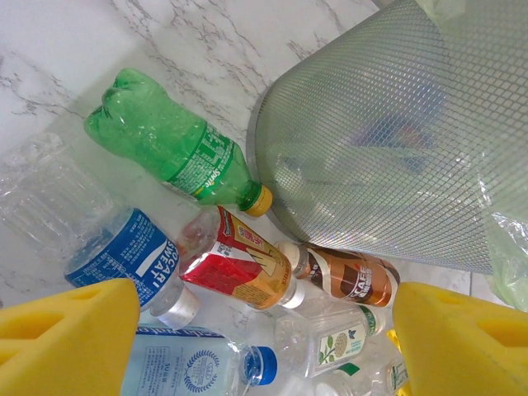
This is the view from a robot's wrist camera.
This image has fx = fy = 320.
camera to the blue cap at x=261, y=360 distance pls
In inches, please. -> Maybe 11.4 inches.
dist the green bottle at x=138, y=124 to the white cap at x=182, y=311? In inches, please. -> I get 5.5 inches.
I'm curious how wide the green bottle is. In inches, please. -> roughly 2.2 inches
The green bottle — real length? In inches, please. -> I make the green bottle about 6.2 inches.
